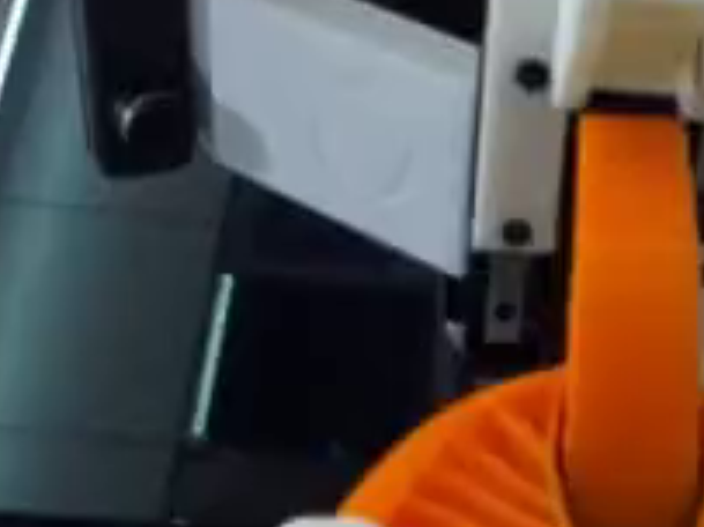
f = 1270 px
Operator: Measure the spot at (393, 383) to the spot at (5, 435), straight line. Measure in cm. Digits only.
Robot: 78.1
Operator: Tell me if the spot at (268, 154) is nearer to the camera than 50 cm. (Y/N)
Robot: Y
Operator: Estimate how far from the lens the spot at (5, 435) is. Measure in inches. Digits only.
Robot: 107.8
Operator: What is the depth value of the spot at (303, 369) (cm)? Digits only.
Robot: 274.9
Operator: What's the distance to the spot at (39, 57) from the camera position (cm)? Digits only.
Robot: 306.6
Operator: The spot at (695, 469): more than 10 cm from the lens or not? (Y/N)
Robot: Y
